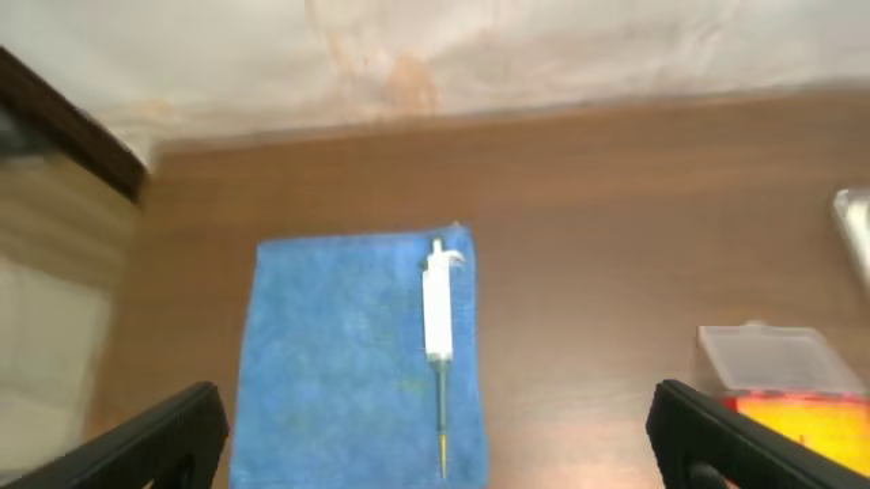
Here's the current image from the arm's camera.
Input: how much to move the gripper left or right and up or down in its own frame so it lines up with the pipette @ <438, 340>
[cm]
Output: 0.7 cm left, 24.6 cm down
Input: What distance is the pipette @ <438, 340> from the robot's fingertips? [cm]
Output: 41.1 cm
